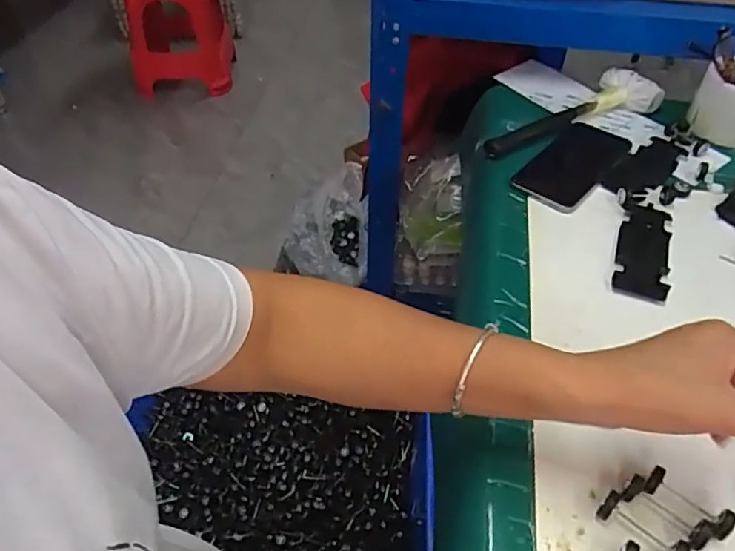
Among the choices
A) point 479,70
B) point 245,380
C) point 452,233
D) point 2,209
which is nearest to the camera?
point 2,209

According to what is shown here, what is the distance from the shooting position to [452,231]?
972 mm

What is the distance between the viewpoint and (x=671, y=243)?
0.55 meters

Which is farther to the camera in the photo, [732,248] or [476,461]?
[732,248]

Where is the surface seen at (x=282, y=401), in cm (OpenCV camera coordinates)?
(-16.8, 25.0, 113.1)

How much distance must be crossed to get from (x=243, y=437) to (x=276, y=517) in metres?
0.18

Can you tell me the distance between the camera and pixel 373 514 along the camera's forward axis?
100.4 centimetres

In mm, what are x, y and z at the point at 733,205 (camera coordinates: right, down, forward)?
(381, -73, 591)

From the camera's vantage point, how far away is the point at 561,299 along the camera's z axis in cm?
52.4

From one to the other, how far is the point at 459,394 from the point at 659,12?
0.61 meters

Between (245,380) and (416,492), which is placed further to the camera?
(416,492)

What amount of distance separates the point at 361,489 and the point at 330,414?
16.7 centimetres

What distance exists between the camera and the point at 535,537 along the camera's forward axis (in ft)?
1.21

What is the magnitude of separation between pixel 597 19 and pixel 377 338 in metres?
0.55

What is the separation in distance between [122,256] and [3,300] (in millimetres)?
67

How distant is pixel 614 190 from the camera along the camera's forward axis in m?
0.61

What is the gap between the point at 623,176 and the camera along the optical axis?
0.63 m

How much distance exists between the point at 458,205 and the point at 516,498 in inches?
24.21

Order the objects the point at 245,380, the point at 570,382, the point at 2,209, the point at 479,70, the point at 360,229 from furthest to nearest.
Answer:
the point at 360,229 → the point at 479,70 → the point at 245,380 → the point at 570,382 → the point at 2,209

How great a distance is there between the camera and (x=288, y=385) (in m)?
0.38

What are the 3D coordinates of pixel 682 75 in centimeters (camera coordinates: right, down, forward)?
(58.7, -37.4, 105.8)

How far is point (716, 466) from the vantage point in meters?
0.40

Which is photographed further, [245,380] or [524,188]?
[524,188]
